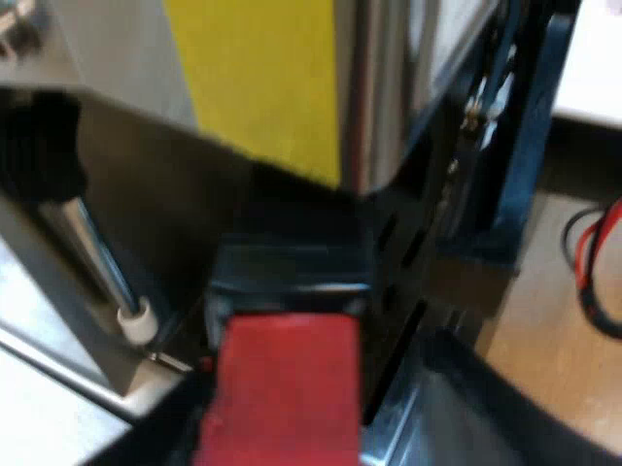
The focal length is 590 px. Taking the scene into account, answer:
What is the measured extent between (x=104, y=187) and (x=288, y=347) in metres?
0.123

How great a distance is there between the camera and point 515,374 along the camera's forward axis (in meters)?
0.299

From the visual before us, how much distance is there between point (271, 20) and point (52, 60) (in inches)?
1.84

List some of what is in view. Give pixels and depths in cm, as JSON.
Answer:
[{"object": "steam wand", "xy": [102, 272], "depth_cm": 19.6}, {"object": "espresso machine", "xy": [262, 86], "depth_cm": 7.5}]

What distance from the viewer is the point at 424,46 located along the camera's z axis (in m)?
0.072

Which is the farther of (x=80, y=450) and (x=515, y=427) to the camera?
(x=80, y=450)

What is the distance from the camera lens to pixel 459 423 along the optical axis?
3.50 inches

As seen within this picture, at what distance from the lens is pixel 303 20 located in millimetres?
64

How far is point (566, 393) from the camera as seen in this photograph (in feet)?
0.958

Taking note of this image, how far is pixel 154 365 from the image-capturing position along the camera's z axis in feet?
0.819

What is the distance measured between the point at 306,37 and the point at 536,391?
0.884ft

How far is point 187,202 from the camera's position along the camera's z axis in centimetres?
23.2

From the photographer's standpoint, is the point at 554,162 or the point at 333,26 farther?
the point at 554,162

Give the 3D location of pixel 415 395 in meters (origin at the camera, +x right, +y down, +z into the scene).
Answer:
(0.039, 0.059, 0.235)

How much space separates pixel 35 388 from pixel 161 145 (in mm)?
125

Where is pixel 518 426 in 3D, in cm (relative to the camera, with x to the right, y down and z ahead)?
(2.7, 2.4, 8.0)

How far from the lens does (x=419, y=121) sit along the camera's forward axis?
0.080m

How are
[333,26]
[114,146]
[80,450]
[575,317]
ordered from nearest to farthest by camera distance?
[333,26] < [114,146] < [80,450] < [575,317]
